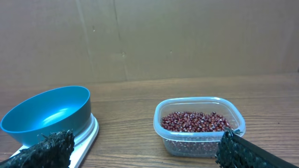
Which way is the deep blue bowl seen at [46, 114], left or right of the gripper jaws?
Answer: left
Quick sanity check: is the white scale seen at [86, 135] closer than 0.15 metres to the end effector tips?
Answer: Nope
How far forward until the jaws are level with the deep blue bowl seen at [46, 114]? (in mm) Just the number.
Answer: 238
